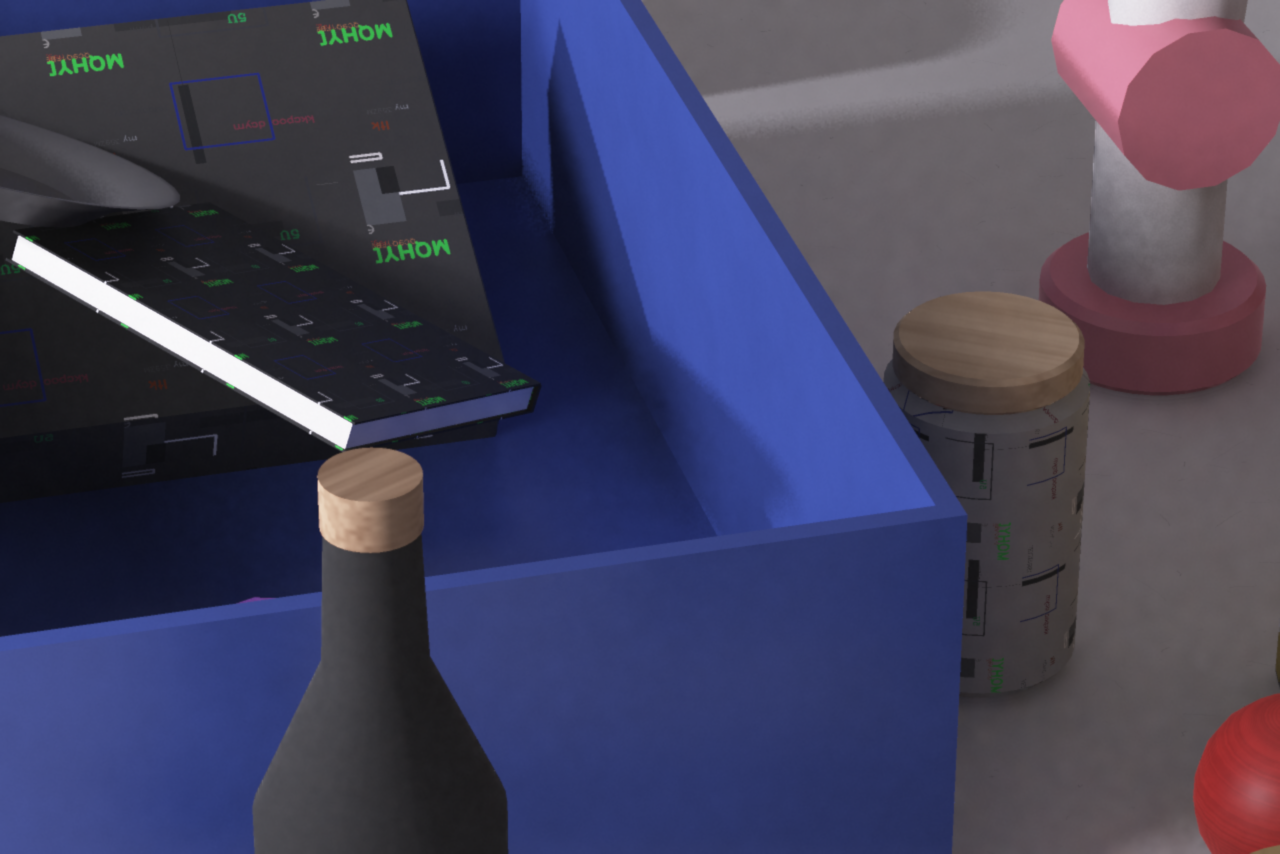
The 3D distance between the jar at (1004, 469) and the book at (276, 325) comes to 0.29 meters.
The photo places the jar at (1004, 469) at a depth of 1.72 meters.
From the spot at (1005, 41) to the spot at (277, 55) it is 0.44 meters.
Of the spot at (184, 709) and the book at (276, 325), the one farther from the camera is the book at (276, 325).
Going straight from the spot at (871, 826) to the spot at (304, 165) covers 0.46 meters.
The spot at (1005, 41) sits 2.27 meters from the camera.
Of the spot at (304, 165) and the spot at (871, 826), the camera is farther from the spot at (304, 165).
